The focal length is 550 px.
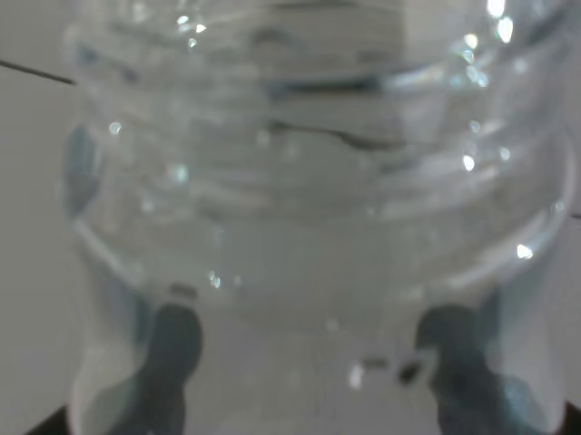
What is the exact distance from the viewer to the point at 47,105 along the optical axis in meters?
0.322

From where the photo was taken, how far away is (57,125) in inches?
12.50

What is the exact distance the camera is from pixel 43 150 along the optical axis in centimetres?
31.1

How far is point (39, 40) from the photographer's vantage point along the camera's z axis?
332 millimetres

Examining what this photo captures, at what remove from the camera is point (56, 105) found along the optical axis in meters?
0.322

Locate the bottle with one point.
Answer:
(308, 208)

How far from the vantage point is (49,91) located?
0.325 m

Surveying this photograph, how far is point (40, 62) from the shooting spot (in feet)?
1.080

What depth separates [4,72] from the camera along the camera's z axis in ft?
1.075
